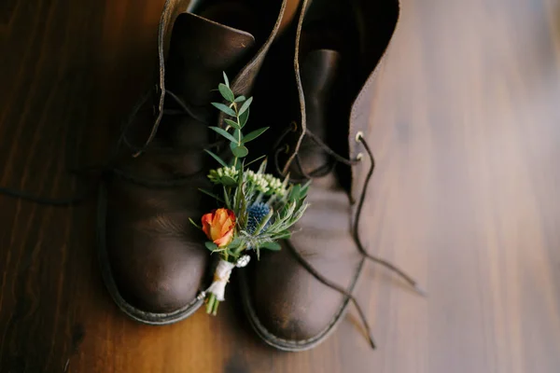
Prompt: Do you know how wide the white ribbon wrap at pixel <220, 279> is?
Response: Side to side, the width of the white ribbon wrap at pixel <220, 279> is about 1.2cm.

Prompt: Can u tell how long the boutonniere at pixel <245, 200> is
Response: The overall length of the boutonniere at pixel <245, 200> works out to 20.7cm.

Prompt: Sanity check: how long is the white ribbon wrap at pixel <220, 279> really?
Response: End to end, the white ribbon wrap at pixel <220, 279> spans about 3.4cm.

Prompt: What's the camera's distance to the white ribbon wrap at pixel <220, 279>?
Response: The z-distance from the camera to the white ribbon wrap at pixel <220, 279> is 70.7cm.

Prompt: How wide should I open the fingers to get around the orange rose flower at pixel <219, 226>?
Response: The estimated width of the orange rose flower at pixel <219, 226> is 3.1cm.

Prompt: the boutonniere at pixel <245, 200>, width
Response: For the boutonniere at pixel <245, 200>, the width is 9.0cm.

